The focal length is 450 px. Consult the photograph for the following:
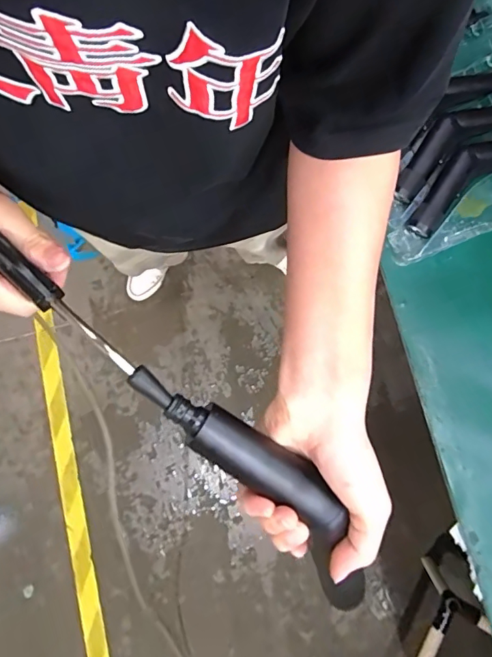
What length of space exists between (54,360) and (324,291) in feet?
4.07

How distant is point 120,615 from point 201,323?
759mm

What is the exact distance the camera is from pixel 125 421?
138.1 centimetres

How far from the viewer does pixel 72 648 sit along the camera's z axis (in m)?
1.36

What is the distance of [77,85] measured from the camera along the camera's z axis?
0.23 metres

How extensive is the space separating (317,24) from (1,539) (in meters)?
1.52

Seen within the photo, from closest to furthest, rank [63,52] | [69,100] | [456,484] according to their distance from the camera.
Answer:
[63,52], [69,100], [456,484]

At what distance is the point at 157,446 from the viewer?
136.2 centimetres

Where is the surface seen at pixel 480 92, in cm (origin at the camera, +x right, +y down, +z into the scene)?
(33.2, -33.3, 56.5)

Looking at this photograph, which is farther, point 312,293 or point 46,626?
point 46,626

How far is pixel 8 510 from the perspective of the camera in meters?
1.37

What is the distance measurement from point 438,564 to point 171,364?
86.1 cm

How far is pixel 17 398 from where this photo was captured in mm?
1375

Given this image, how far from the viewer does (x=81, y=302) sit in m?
1.35

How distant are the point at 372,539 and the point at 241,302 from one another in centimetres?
104.8

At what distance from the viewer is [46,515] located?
1358 millimetres

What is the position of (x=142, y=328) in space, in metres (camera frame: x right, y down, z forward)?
(-0.295, -0.016, 1.347)

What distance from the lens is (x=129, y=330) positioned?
1.35 metres

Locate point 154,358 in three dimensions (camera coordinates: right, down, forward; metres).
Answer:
(-0.256, 0.070, 1.348)

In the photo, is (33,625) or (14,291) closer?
(14,291)

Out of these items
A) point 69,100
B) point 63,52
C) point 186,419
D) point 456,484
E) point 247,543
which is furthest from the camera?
point 247,543

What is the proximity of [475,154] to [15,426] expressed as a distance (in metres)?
1.34

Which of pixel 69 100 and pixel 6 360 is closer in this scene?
pixel 69 100
